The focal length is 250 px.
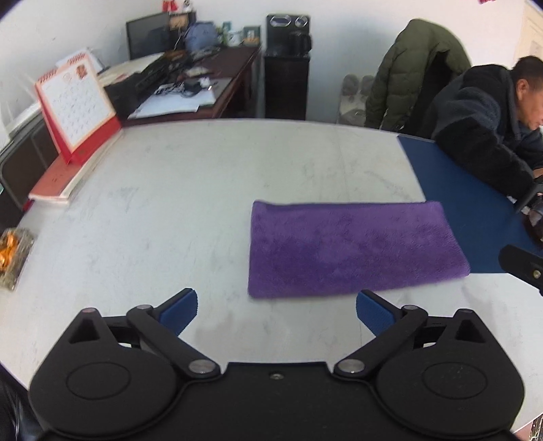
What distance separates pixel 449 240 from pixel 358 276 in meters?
0.187

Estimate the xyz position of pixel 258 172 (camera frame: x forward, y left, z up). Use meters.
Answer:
(0.463, 0.030, 0.115)

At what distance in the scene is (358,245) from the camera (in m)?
0.353

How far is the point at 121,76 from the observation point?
25.82 inches

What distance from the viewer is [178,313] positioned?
114 mm

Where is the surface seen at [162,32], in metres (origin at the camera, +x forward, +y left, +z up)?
(1.159, 0.730, 1.321)

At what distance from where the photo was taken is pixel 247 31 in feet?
4.450

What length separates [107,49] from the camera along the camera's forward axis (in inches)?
32.22

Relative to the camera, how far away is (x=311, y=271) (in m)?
0.329

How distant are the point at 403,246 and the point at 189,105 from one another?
2.406 ft

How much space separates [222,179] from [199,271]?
0.189 meters

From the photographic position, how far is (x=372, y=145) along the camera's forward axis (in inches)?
20.74

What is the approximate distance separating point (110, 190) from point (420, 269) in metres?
0.577

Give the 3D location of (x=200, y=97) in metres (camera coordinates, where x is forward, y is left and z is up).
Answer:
(0.758, 0.253, 0.466)

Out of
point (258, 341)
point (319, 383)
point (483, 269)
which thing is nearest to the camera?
point (319, 383)

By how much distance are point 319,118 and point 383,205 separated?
5.956ft

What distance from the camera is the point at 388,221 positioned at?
379 mm

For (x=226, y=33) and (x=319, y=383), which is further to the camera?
(x=226, y=33)

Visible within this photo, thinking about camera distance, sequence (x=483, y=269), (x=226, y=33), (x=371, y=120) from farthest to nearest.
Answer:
(x=226, y=33) > (x=371, y=120) > (x=483, y=269)

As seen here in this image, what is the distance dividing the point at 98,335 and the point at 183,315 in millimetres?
51

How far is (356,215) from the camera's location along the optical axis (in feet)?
1.273

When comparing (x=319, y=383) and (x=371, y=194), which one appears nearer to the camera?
(x=319, y=383)
